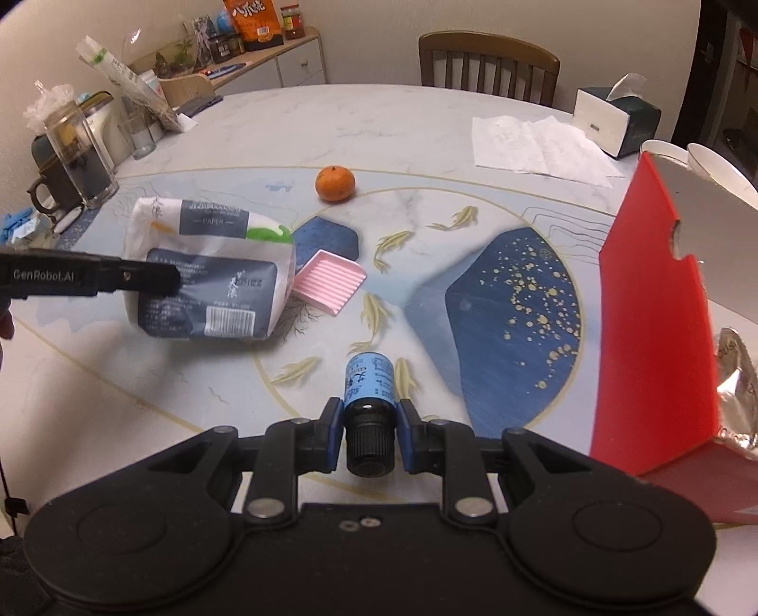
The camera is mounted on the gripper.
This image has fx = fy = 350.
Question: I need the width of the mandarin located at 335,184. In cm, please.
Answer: 4

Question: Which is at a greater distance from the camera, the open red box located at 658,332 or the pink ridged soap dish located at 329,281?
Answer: pink ridged soap dish

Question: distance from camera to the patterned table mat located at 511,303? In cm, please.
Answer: 24

